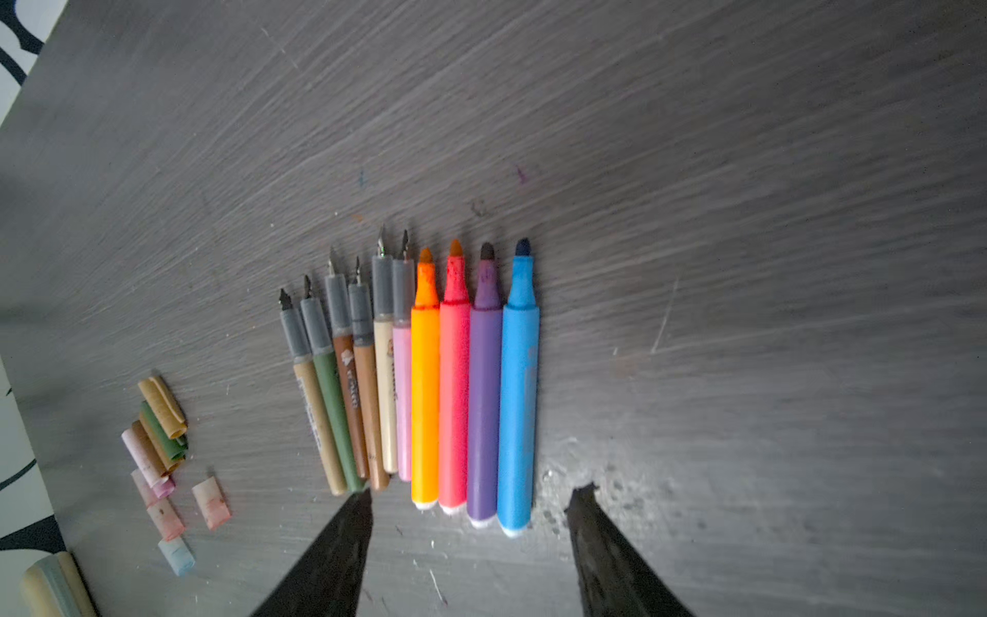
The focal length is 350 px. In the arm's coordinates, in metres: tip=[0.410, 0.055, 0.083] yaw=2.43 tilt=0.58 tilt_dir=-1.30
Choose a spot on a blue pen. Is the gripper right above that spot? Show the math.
Blue pen: pixel (518, 348)
Spot straight below the gripper: (539, 415)
Gap right in the image ≈ -0.007 m
Gap up in the image ≈ 0.028 m
Image right, in the arm's axes = (cos(yaw), sin(yaw)) = (cos(2.43), sin(2.43)) = (-0.757, 0.653)
Image up, in the arm's axes = (-sin(yaw), cos(yaw)) = (-0.653, -0.757)
Move = gap right × image right + gap up × image up = -0.007 × (-0.757, 0.653) + 0.028 × (-0.653, -0.757) = (-0.013, -0.026) m
Goal = tip + move = (0.410, 0.055) + (-0.013, -0.026) = (0.397, 0.029) m
Distance to move = √((-0.013)² + (-0.026)²) = 0.029 m
Lined up (within 0.02 m)? 0.029 ≥ 0.02, so no
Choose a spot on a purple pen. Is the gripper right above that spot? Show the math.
Purple pen: pixel (488, 309)
Spot straight below the gripper: (539, 415)
Gap right in the image ≈ -0.021 m
Gap up in the image ≈ 0.043 m
Image right, in the arm's axes = (cos(yaw), sin(yaw)) = (cos(2.43), sin(2.43)) = (-0.757, 0.653)
Image up, in the arm's axes = (-sin(yaw), cos(yaw)) = (-0.653, -0.757)
Move = gap right × image right + gap up × image up = -0.021 × (-0.757, 0.653) + 0.043 × (-0.653, -0.757) = (-0.012, -0.046) m
Goal = tip + move = (0.410, 0.055) + (-0.012, -0.046) = (0.398, 0.009) m
Distance to move = √((-0.012)² + (-0.046)²) = 0.048 m
Lined up (within 0.02 m)? 0.048 ≥ 0.02, so no
